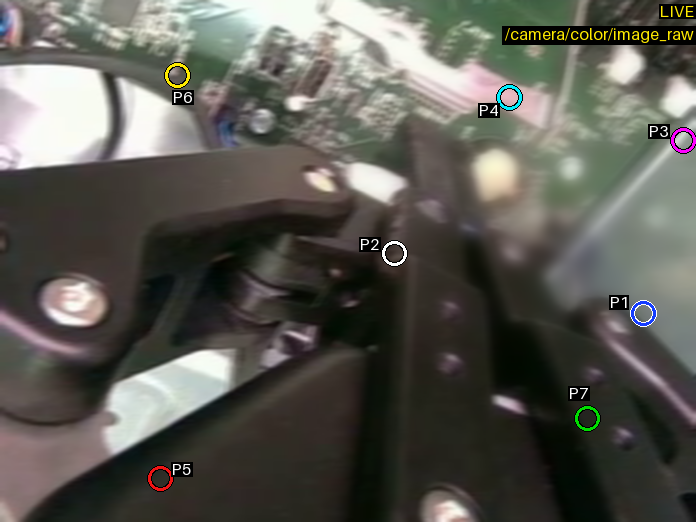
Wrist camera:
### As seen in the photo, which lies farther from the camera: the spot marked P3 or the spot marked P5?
The spot marked P3.

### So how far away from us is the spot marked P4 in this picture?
0.226 m.

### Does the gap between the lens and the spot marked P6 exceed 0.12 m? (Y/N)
Y.

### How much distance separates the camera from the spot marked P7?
0.086 m.

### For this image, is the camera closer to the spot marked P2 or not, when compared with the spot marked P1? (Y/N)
Y.

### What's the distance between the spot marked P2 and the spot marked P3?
0.155 m.

